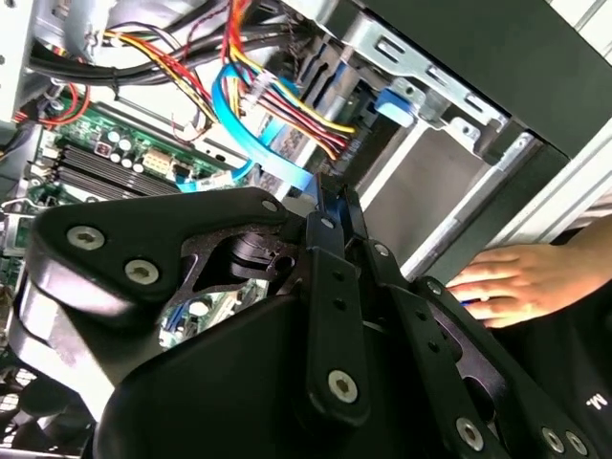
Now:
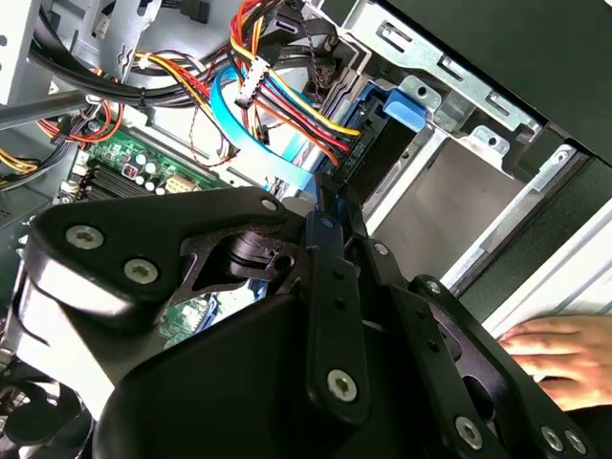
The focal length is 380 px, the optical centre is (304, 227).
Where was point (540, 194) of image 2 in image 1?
[504, 173]
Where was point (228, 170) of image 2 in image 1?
[204, 141]
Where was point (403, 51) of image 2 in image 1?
[396, 61]
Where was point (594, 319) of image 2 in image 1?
[530, 247]
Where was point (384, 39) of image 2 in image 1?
[380, 51]
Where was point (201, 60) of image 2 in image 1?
[167, 30]
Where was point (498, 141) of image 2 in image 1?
[471, 129]
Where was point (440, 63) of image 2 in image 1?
[427, 71]
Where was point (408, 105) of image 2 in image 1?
[398, 105]
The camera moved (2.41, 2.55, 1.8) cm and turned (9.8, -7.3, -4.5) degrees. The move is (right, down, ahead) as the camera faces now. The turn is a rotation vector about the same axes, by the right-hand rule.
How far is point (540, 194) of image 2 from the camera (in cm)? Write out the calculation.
Match in image 1: (504, 173)
Lens distortion: small
Without the rotation = (504, 173) rotated by (-9.8, 7.3, 4.5) degrees = (570, 256)
Disparity in y = 256 - 194 = 62 px
Pixels from centre = 256 - 227 = 29 px
Depth = (focal length × move down - pixels from centre × move ahead) / disparity = (380 × 2.55 - 29 × 1.8) / 62 = (969 - 52.2) / 62 = 916.8 / 62 = 14.8 cm
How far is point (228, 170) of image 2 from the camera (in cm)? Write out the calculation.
Match in image 1: (204, 141)
Lens distortion: small
Without the rotation = (204, 141) rotated by (-9.8, 7.3, 4.5) degrees = (260, 203)
Disparity in y = 203 - 170 = 33 px
Pixels from centre = 203 - 227 = -24 px
Depth = (focal length × move down - pixels from centre × move ahead) / disparity = (380 × 2.55 - (-24) × 1.8) / 33 = (969 - (-43.2)) / 33 = 1012.2 / 33 = 30.7 cm
